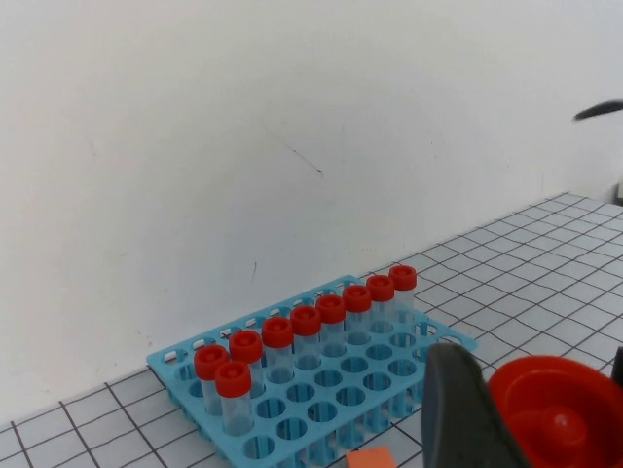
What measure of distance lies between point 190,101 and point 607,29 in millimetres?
794

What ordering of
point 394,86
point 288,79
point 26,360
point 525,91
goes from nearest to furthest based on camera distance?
point 26,360
point 288,79
point 394,86
point 525,91

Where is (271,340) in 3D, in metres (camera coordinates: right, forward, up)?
(-0.037, 0.515, -0.088)

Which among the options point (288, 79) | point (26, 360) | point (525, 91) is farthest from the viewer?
point (525, 91)

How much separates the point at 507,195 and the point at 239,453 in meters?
0.700

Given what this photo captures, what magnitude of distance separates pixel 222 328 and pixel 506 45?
1.921 ft

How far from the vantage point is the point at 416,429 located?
1.826 ft

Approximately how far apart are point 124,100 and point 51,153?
3.21 inches

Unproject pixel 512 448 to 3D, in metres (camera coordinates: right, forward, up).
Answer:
(0.026, 0.077, -0.027)

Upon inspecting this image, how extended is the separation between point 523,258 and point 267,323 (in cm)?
50.1

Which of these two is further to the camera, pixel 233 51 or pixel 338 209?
pixel 338 209

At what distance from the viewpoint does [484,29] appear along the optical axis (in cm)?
83.1

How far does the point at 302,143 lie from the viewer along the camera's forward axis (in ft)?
2.308

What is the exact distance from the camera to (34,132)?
1.703 feet

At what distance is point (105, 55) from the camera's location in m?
0.534

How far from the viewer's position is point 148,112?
0.575 metres

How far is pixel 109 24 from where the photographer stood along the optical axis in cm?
52.8

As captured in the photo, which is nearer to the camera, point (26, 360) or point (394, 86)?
point (26, 360)

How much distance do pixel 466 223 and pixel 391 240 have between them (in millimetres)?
167

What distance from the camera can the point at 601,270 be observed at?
0.845 metres

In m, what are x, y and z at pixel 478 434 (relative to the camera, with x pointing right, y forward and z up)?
(0.022, 0.080, -0.026)

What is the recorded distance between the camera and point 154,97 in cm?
57.4

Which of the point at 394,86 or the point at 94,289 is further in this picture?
the point at 394,86
